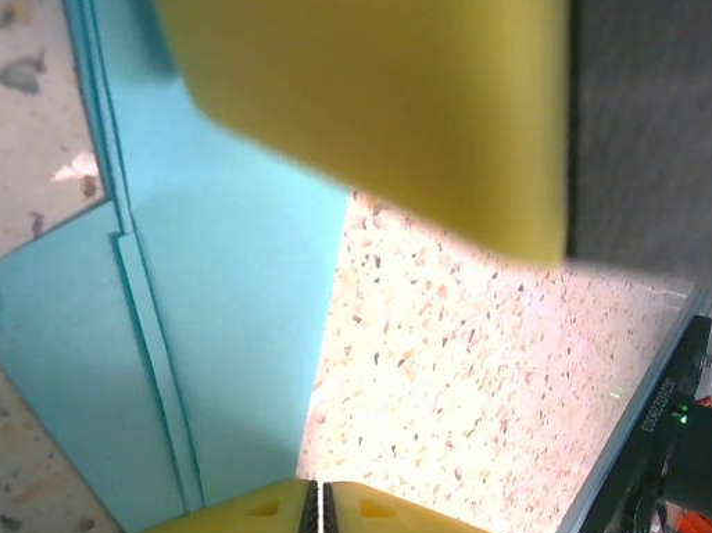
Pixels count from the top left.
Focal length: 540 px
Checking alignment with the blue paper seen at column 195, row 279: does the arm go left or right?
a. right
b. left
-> b
